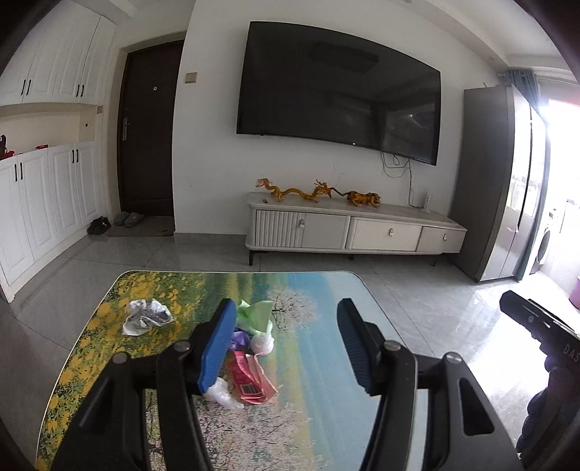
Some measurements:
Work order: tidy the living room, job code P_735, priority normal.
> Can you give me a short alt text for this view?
Gripper over crumpled litter in a bright living room
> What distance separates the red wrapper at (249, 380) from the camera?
approx. 23.1 centimetres
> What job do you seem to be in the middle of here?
I seem to be clearing crumpled litter off a patterned surface.
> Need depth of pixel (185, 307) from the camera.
approx. 37.3 centimetres
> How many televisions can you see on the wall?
One television
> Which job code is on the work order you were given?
The job code on the work order is P_735.
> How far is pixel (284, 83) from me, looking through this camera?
approx. 115.3 centimetres
